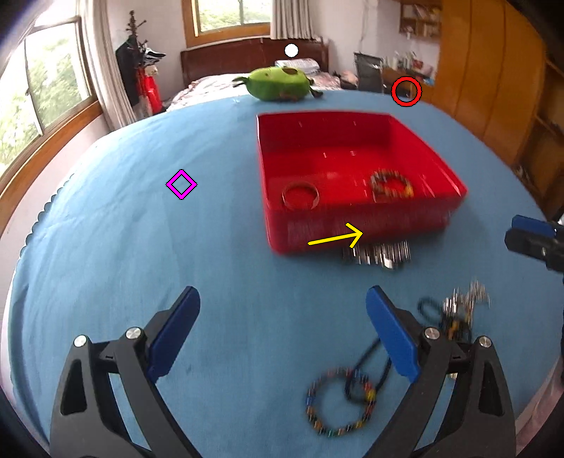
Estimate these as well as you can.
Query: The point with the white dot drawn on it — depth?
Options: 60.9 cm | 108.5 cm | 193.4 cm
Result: 193.4 cm
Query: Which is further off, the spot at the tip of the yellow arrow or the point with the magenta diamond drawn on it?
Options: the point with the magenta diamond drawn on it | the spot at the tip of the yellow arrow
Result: the point with the magenta diamond drawn on it
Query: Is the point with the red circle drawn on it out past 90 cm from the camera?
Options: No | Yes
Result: Yes
